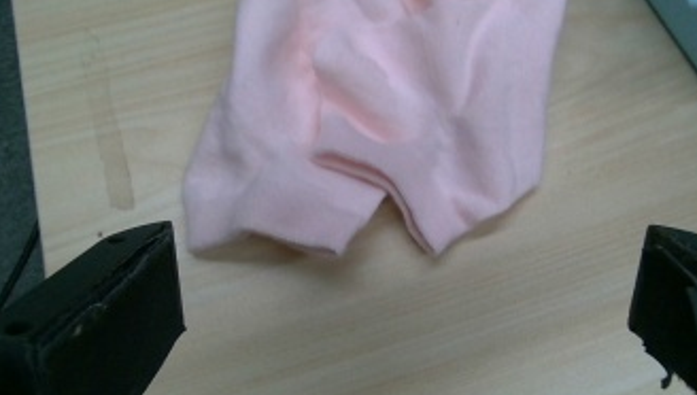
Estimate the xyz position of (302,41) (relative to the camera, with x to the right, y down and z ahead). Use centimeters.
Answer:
(-1.8, -6.4, 19.1)

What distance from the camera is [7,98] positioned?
93.0cm

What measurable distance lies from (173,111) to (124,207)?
0.045 m

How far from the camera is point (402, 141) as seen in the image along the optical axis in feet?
0.590

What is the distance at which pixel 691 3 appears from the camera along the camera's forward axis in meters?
0.190

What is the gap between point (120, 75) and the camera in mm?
204

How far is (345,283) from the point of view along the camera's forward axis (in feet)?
0.568

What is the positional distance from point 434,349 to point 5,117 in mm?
1045

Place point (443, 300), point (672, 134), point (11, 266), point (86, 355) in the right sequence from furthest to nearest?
point (11, 266), point (672, 134), point (443, 300), point (86, 355)

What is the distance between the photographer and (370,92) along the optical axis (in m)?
0.189

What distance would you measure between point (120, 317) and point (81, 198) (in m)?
0.137

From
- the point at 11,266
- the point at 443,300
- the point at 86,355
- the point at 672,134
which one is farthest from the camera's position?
the point at 11,266

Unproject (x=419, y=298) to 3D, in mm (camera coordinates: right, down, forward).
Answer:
(27, 38, 171)

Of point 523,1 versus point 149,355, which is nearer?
point 149,355

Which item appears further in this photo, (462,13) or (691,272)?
(462,13)

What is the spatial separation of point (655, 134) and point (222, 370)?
0.198 meters

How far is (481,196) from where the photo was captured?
0.175 metres

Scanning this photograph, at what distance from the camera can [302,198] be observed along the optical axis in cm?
16.2

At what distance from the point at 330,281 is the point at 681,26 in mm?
187

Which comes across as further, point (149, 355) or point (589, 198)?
point (589, 198)

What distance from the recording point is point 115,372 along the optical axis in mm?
69

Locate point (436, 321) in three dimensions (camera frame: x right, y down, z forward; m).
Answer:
(0.033, 0.046, 0.168)
